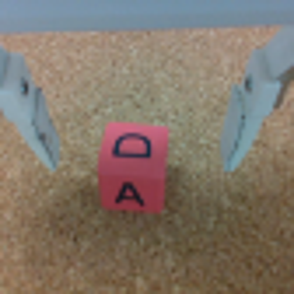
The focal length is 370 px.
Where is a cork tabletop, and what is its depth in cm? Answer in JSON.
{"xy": [159, 253], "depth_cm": 19.4}
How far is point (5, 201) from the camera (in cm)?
21.2
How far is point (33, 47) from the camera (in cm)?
30.1
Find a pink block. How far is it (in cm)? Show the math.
Position in the image: (138, 169)
Opposite edges: (129, 207), (135, 123)
Size in the image = √((135 − 129)² + (207 − 123)²) = 84 px
Real size ≈ 4.4 cm
Distance = focal length × real size ÷ size in the image = 370 × 4.4 ÷ 84 = 19.4 cm
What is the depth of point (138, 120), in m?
0.254
